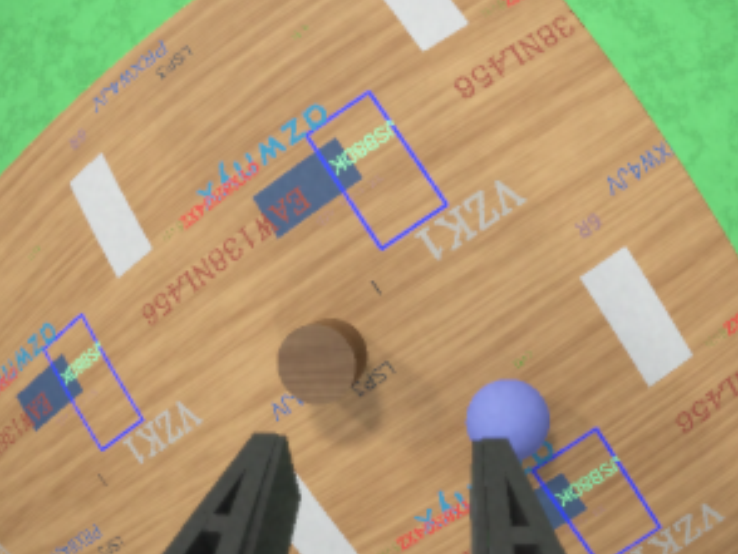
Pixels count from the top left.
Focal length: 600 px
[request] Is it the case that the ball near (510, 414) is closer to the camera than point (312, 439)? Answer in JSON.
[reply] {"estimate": true}
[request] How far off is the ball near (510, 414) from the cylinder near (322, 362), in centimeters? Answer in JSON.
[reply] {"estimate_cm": 9.5}
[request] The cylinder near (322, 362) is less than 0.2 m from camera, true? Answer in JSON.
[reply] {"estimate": false}
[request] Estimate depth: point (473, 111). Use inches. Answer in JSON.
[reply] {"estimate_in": 12.3}
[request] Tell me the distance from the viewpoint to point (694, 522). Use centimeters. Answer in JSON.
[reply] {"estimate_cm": 29.5}
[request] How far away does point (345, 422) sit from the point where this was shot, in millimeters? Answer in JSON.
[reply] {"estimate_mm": 328}
